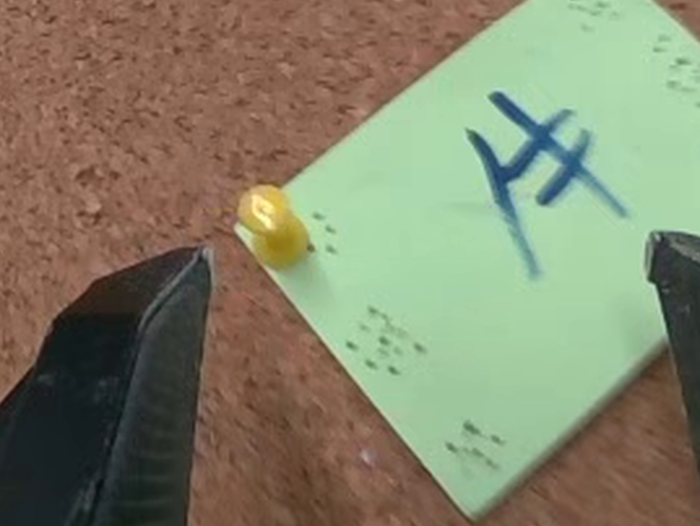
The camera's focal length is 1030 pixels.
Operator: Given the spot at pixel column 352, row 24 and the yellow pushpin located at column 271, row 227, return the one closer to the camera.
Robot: The yellow pushpin located at column 271, row 227.
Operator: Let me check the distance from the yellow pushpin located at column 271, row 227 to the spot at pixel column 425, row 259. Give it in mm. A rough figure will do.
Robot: Around 23mm.
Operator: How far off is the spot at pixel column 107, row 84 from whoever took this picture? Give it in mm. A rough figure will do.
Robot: Around 152mm.
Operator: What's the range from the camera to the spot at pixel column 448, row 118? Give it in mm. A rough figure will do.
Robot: Around 151mm.
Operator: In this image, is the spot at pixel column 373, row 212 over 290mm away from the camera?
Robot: No.
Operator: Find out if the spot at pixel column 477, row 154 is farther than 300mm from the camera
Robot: No.
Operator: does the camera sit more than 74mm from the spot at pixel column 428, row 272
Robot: Yes.
